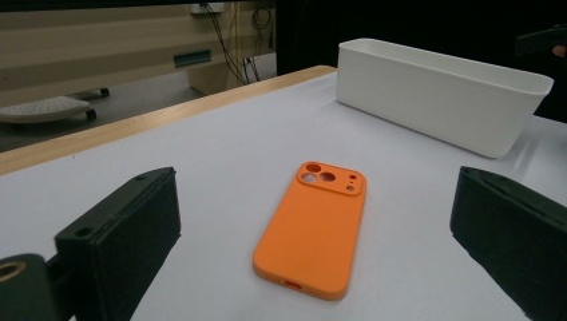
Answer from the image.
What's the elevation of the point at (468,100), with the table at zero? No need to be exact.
Roughly 7 cm.
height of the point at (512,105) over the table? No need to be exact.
Roughly 8 cm.
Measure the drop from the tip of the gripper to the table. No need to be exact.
Roughly 13 cm.
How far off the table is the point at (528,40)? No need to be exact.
Roughly 13 cm.
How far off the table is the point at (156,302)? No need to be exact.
Roughly 0 cm.
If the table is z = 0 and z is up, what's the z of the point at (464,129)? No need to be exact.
Roughly 3 cm.
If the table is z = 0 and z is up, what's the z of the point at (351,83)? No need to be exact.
Roughly 5 cm.
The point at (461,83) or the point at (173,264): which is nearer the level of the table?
The point at (173,264).
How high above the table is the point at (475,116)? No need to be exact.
Roughly 5 cm.
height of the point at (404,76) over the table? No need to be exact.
Roughly 8 cm.
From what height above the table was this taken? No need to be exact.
Roughly 20 cm.
